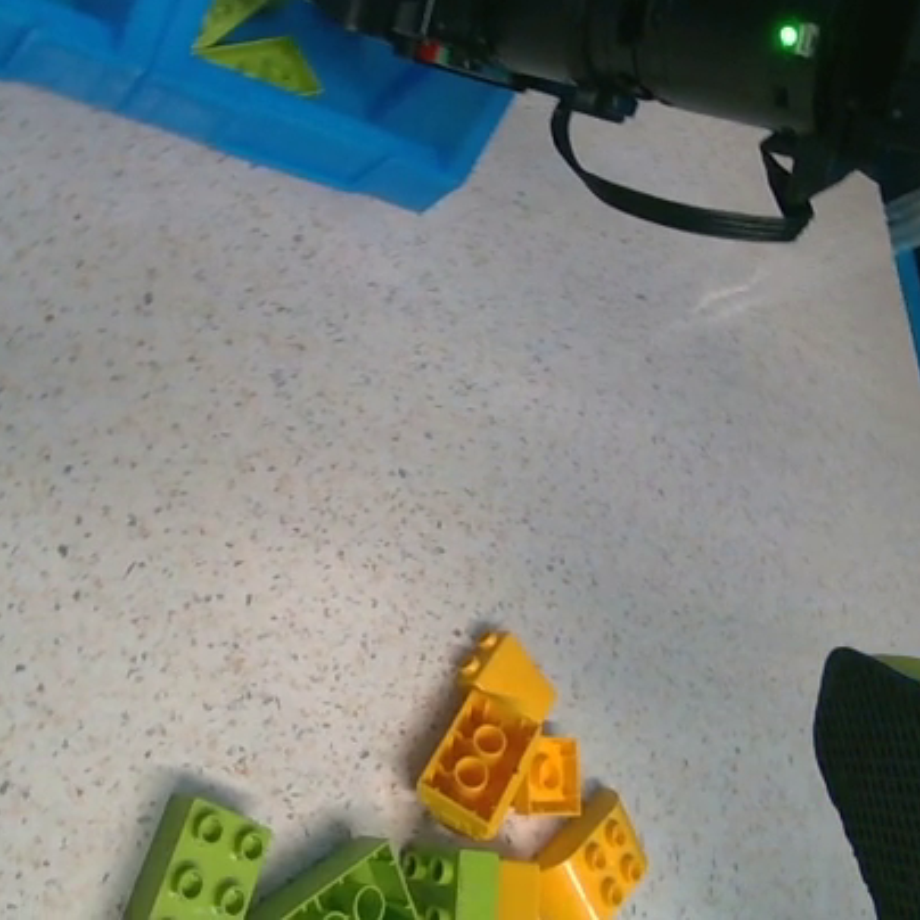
Left/right direction to push the square green block at pixel (x=454, y=884) to the green brick at pixel (x=206, y=857): left.
The gripper backs away from the orange lego at pixel (x=467, y=784) by moving to the left.
